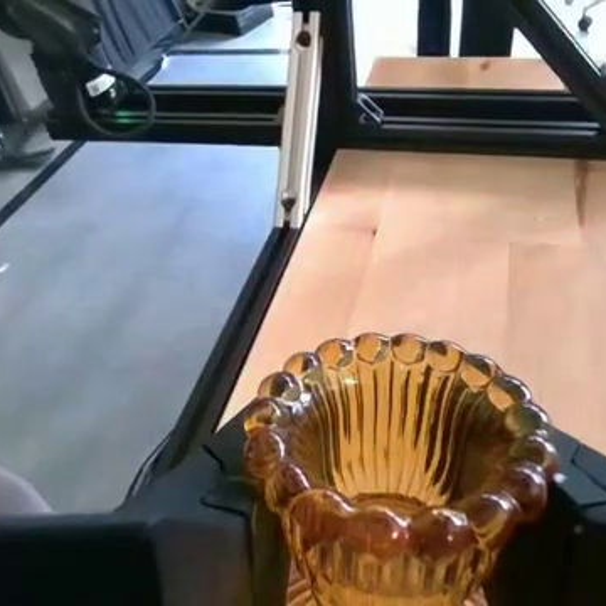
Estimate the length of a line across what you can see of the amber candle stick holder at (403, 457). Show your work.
True size ≈ 3.9 cm
Opposite edges: (246, 469), (554, 469)
Size in the image = 554 − 246 = 308 px
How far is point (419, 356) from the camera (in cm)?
8.9
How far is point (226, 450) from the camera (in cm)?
7.4
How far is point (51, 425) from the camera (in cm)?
130.4
